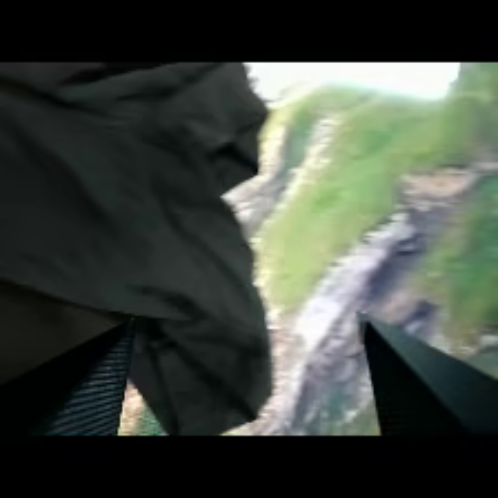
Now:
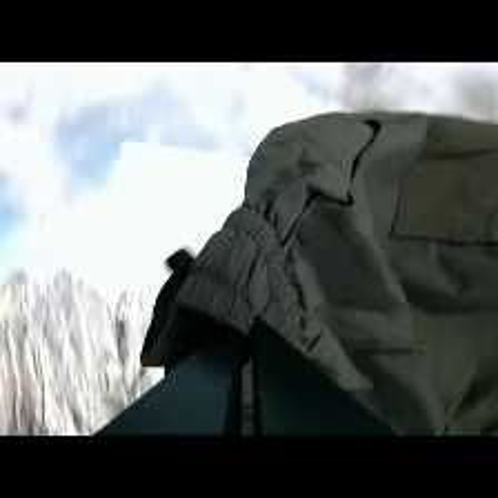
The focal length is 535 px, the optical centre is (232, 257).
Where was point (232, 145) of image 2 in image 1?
out of view
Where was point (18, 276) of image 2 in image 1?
out of view
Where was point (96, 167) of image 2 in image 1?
out of view
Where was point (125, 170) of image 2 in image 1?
out of view
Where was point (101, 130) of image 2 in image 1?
out of view
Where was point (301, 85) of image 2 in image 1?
out of view
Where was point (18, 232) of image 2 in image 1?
out of view
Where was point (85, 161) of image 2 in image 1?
out of view
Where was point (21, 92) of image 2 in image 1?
out of view
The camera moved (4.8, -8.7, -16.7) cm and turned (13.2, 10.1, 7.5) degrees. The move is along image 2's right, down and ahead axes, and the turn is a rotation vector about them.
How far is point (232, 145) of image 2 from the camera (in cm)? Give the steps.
Match in image 1: out of view, so can't triangulate
Depth by eye ≈ 48.4 cm
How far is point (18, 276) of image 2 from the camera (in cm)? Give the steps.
Match in image 1: out of view, so can't triangulate
Depth by eye ≈ 41.1 cm
